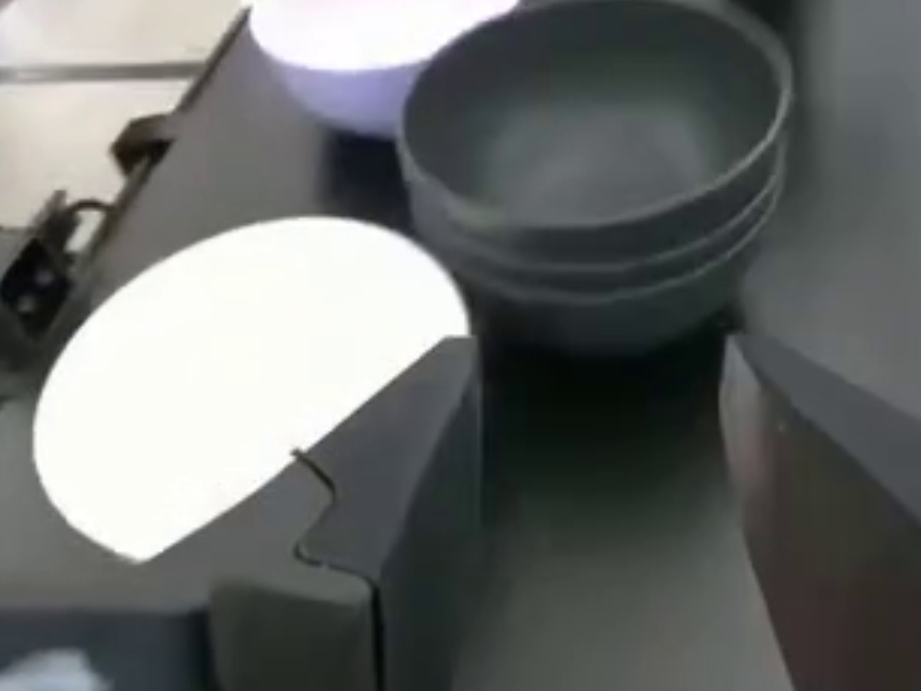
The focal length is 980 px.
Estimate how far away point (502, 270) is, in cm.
34.3
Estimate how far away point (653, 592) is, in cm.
33.5
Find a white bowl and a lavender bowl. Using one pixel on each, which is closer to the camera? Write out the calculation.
White bowl: pixel (270, 327), depth ~ 38.2 cm
Lavender bowl: pixel (369, 4), depth ~ 56.8 cm
Comparison: 38.2 < 56.8
Answer: white bowl
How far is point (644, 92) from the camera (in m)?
0.43
